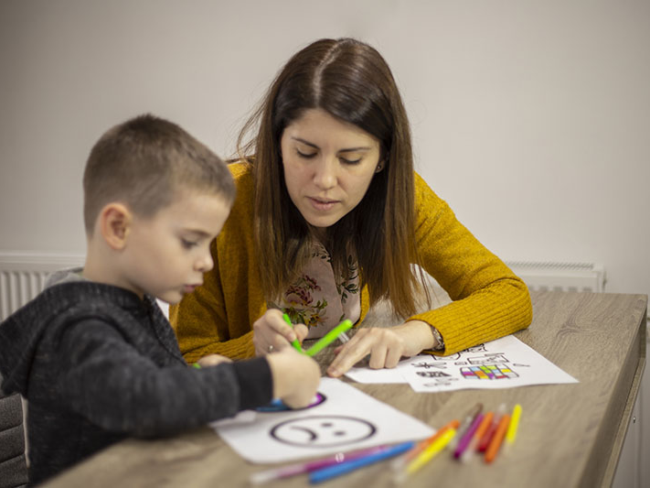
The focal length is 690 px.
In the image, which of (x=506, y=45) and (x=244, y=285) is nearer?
(x=244, y=285)

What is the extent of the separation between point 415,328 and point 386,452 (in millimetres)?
445

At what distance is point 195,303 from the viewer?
46.4 inches

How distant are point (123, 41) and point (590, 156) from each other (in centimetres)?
168

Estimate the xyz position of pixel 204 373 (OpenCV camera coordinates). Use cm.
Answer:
(-12, 13, 69)

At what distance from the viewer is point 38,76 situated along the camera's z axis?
8.78ft

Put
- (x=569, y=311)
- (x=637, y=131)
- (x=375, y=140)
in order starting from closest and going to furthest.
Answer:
(x=375, y=140), (x=569, y=311), (x=637, y=131)

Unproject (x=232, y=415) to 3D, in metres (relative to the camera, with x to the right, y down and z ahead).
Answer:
(-0.09, 0.17, 0.71)

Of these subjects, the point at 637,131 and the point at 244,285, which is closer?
the point at 244,285

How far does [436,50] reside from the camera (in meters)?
2.19

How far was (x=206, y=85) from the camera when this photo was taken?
2.47 meters

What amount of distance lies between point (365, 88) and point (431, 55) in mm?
1186

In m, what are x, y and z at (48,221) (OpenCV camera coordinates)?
(-1.09, -0.09, 2.73)

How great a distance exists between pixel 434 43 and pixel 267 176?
122 cm

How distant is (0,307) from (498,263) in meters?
2.15

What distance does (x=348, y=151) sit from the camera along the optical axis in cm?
109

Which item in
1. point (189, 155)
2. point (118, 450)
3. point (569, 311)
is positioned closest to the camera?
point (118, 450)

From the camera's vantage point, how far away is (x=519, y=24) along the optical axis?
209 cm

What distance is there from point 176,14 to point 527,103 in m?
1.26

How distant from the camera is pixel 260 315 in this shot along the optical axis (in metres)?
1.21

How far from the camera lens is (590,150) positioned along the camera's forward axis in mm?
2072

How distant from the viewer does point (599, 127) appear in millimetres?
2056

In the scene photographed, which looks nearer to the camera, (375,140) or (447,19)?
(375,140)
